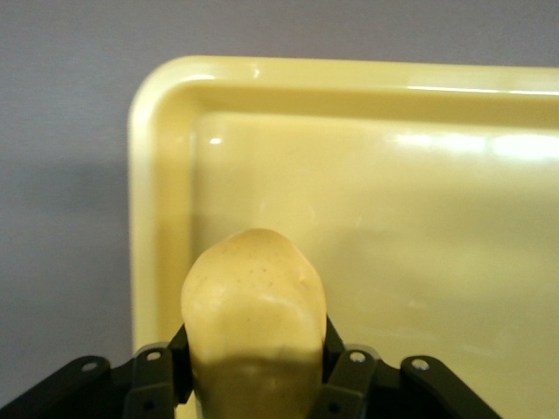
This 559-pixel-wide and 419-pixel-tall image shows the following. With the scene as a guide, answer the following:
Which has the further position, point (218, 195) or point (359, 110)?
point (218, 195)

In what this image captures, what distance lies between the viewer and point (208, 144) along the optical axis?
0.213 metres

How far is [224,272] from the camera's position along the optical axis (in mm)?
122

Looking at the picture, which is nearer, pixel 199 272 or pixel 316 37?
pixel 199 272

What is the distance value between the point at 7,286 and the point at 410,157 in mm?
291

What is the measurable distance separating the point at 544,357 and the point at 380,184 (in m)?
0.148

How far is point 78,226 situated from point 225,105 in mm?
132

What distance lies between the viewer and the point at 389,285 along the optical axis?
8.37 inches

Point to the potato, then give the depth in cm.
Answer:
(253, 305), 11.5 cm

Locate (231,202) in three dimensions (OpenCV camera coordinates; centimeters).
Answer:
(-3.3, -0.7, 21.6)

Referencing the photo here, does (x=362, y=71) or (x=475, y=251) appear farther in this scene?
(x=475, y=251)

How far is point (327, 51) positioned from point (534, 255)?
0.172m

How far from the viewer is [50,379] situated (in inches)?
3.99

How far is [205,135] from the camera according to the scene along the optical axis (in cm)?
21.2

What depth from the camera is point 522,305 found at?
8.06 inches

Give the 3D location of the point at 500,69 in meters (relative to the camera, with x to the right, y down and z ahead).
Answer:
(0.110, -0.072, 0.168)

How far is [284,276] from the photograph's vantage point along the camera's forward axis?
12.4 cm

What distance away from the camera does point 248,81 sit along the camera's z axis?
0.608 ft
